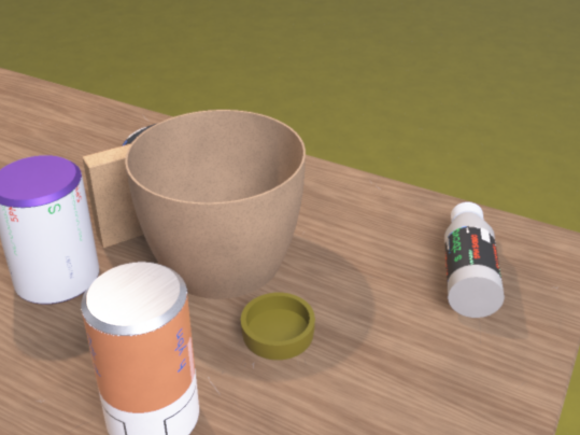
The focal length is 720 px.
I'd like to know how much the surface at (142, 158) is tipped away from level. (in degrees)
87°
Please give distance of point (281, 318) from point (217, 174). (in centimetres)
16.6 cm
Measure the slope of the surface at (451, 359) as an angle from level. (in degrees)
0°
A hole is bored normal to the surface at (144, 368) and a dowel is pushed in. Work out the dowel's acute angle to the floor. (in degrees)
0°
